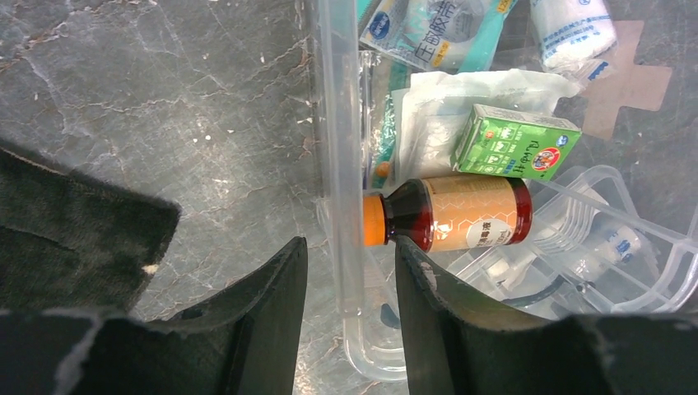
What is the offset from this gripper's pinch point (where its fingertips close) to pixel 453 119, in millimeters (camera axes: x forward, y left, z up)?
(43, -55, 61)

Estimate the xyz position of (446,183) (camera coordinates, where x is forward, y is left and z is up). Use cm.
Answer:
(19.8, -5.1, 0.9)

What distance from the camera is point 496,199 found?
0.636 feet

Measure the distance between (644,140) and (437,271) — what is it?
0.925ft

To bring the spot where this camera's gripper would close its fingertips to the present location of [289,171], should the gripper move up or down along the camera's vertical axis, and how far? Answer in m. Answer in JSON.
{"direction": "up", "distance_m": 0.036}

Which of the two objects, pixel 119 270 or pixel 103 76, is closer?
pixel 103 76

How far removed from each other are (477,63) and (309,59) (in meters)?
0.096

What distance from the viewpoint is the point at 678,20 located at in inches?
9.75

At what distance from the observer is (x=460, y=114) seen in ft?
0.627

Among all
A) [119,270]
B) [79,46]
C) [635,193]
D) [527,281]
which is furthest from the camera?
[635,193]

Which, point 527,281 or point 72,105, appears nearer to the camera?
point 72,105

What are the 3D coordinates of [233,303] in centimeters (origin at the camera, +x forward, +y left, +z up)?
(7.9, 2.7, -2.3)

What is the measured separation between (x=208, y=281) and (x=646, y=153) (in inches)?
13.88

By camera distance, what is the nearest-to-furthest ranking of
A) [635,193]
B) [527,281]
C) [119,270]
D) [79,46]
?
[79,46] → [119,270] → [527,281] → [635,193]

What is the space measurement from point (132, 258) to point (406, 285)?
189mm

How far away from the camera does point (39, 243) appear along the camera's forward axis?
0.203 m

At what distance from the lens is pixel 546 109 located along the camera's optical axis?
197 mm

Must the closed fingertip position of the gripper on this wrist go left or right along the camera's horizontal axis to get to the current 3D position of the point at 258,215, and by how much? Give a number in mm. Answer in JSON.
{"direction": "left", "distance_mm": 61}

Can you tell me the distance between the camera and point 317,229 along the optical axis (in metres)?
0.247

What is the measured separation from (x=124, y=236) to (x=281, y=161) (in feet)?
0.335

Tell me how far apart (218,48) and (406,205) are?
13.4cm

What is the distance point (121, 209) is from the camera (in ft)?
0.670

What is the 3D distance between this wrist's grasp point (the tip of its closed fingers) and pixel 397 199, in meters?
0.060

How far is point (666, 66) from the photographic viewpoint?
25.9 centimetres

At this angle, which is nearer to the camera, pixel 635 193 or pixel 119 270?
pixel 119 270

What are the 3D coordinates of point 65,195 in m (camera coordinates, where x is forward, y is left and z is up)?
(0.195, 0.160, 0.002)

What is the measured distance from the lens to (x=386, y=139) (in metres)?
0.208
